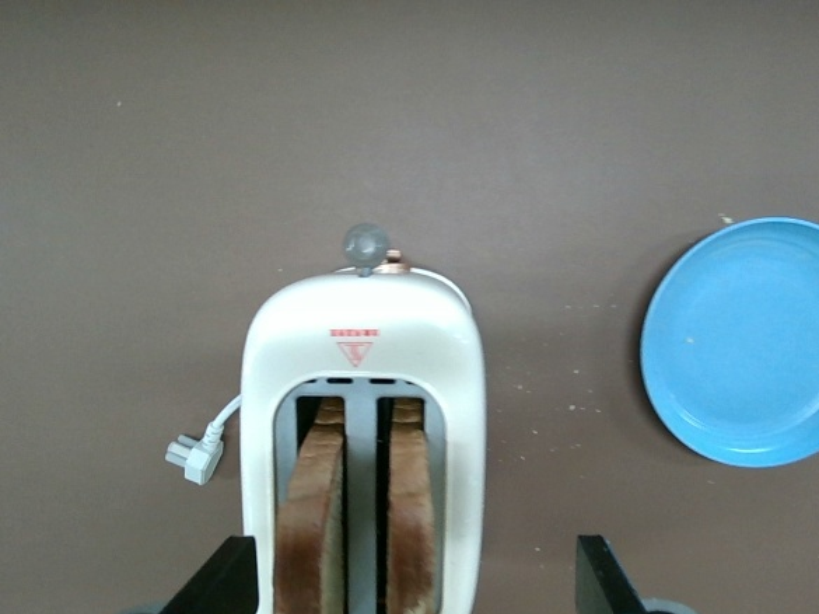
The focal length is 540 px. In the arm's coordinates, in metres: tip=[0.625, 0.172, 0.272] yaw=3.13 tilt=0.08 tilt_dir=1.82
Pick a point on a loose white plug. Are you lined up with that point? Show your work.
Loose white plug: pixel (196, 454)
Going straight down, the gripper lands at: (428, 424)
Gap right in the picture: about -0.181 m
Gap up in the picture: about -0.061 m
Picture right, in the arm's axes = (cos(yaw), sin(yaw)) = (cos(3.13), sin(3.13)) = (-1.000, 0.012)
Picture up, in the arm's axes = (-sin(yaw), cos(yaw)) = (-0.012, -1.000)
Move = gap right * picture right + gap up * picture up = -0.181 * (-1.000, 0.012) + (-0.061) * (-0.012, -1.000) = (0.182, 0.059) m
New position = tip + move = (0.625, 0.172) + (0.182, 0.059) = (0.807, 0.231) m
Distance to move = sqrt(0.182^2 + 0.059^2) = 0.191 m
Lined up (within 0.02 m)? 0.191 >= 0.02, so no
